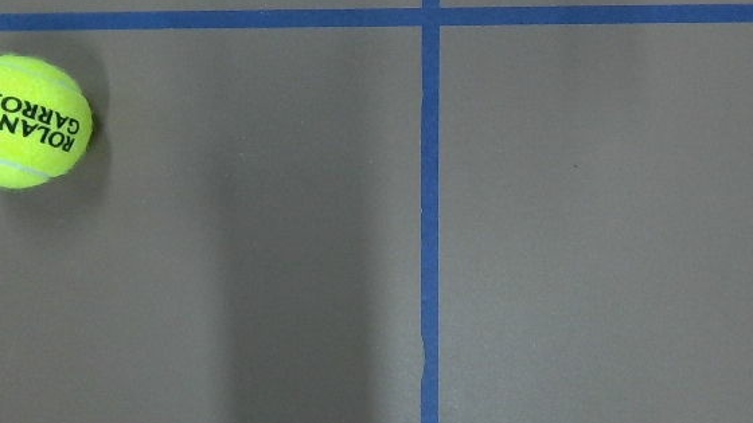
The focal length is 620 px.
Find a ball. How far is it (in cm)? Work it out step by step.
Pixel: (46, 116)
Edge pixels: (46, 62), (46, 180)
Size in pixels = 180 - 62 = 118 px
Real size ≈ 6.2 cm
Distance = focal length · real size / size in pixels = 620 · 6.2 / 118 = 32.6 cm
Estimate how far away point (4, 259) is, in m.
0.366
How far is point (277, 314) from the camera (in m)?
0.360
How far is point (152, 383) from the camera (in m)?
0.365
